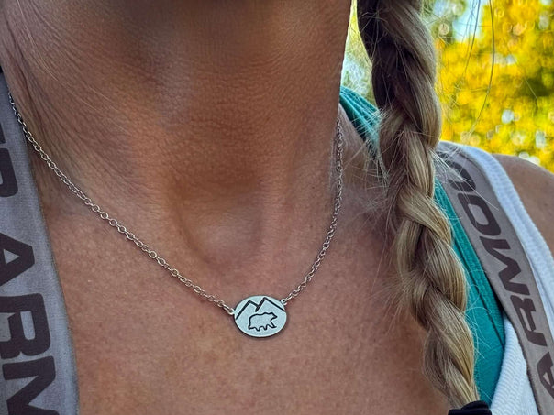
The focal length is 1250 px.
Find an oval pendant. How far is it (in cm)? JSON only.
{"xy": [260, 316], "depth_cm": 43.7}
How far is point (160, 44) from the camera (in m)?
0.422
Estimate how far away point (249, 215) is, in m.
0.457
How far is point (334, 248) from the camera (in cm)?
46.8
